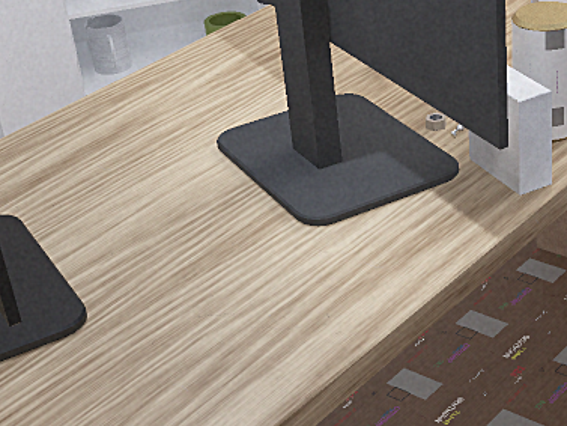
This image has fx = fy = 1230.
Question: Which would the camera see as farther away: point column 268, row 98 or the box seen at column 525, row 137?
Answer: point column 268, row 98

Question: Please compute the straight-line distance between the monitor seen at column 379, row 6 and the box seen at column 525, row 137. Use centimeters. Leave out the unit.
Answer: 18.1

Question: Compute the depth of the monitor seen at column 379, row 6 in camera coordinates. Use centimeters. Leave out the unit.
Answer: 100.8

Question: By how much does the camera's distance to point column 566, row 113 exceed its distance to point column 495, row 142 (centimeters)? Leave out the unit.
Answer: 25.7

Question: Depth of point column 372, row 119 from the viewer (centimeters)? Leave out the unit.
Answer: 124.5

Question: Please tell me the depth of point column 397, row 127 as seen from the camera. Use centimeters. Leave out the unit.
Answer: 122.4

